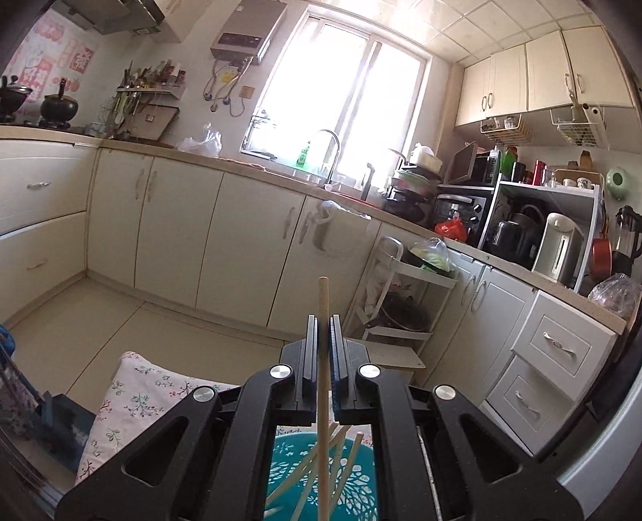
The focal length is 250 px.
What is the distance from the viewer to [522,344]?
1.845 feet

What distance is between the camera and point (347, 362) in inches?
3.54

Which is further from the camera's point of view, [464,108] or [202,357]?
[464,108]

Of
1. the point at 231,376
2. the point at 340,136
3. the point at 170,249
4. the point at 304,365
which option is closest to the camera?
the point at 304,365

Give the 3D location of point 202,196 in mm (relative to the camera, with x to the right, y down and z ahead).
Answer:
(-506, -276, 961)

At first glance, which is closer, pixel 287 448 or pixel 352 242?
pixel 287 448

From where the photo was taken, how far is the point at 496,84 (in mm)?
995

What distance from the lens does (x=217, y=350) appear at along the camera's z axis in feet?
3.241

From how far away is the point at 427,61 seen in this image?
1.426 m

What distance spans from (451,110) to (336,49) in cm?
99.4

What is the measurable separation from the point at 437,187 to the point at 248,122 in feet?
4.471

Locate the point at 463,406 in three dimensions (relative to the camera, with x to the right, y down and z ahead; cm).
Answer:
(4.3, 4.4, 5.5)

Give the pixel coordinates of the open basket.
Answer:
(361, 489)

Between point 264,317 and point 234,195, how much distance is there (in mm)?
595

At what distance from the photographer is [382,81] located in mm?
1482

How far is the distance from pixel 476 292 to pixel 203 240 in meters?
1.207

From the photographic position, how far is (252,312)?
115.2cm

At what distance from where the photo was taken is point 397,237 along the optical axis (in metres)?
1.150
